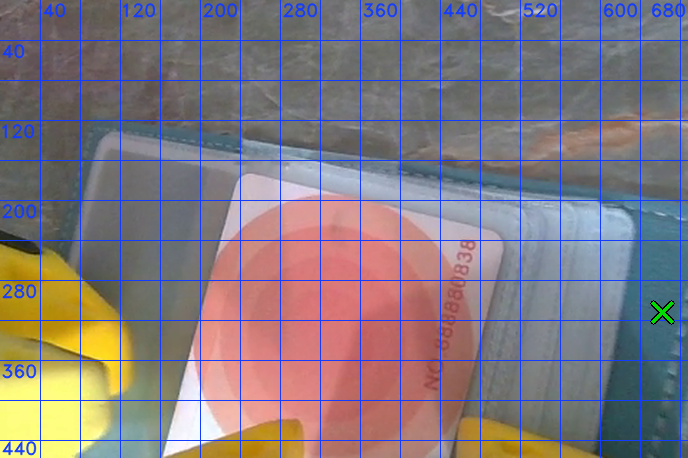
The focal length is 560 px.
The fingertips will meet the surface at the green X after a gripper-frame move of 5 centimetres right, 2 centimetres up and 1 centimetre forward.
